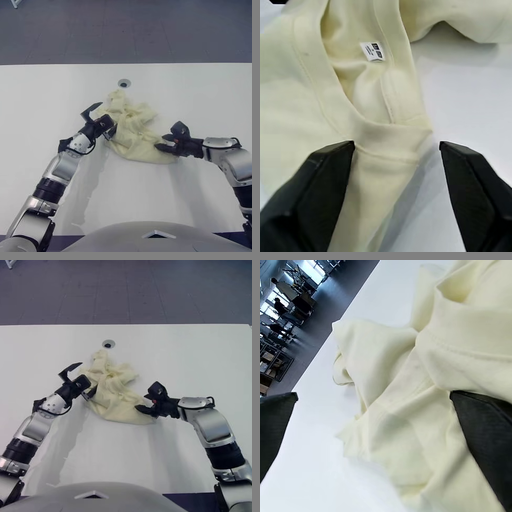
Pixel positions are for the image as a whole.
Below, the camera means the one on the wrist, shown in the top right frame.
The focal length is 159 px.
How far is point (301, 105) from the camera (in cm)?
12.1
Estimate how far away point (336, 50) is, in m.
0.135
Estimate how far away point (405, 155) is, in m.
0.093
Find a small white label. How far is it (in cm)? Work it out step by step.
Location: (371, 50)
Edges: (363, 52), (383, 51)
Apparent size = sqrt((383 - 363)^2 + (52 - 51)^2) = 20 px
Actual size: about 1.6 cm
Distance = focal length * actual size / apparent size = 159 * 1.6 / 20 = 12.7 cm
